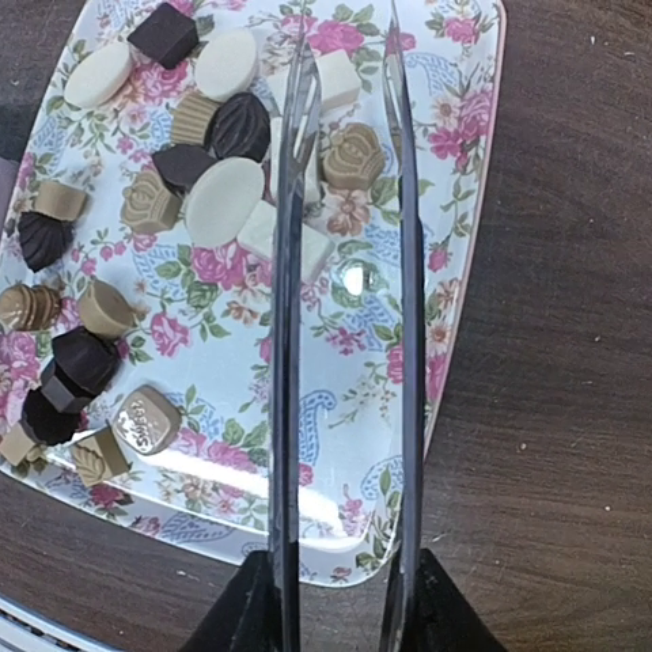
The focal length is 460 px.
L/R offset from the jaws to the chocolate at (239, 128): 40 mm to the left.
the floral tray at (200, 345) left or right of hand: Left.
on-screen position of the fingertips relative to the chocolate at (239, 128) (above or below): Below.
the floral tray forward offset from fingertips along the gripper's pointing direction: 108 mm.
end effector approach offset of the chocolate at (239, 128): 131 mm.
